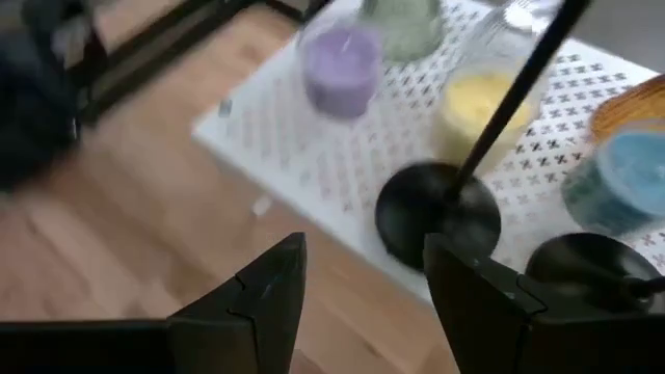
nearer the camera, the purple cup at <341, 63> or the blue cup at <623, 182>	The blue cup
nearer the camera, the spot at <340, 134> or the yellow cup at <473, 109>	The yellow cup at <473, 109>
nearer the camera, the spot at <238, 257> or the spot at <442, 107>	The spot at <442, 107>
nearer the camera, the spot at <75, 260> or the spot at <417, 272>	The spot at <417, 272>
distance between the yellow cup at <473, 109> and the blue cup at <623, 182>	3.1 inches
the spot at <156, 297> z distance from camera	13.1 inches
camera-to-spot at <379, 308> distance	12.7 inches
